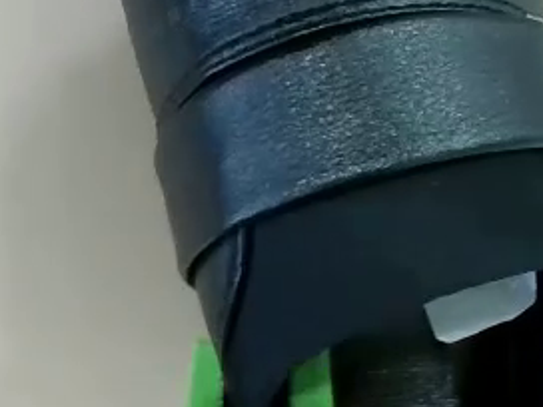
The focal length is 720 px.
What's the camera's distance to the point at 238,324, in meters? 0.106 meters.
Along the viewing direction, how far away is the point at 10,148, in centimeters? 17.8 centimeters.
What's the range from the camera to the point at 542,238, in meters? 0.101 meters.
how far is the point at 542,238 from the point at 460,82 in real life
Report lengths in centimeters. 2.6 centimeters.
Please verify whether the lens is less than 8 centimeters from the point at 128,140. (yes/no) No.
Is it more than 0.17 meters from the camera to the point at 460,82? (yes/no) No.
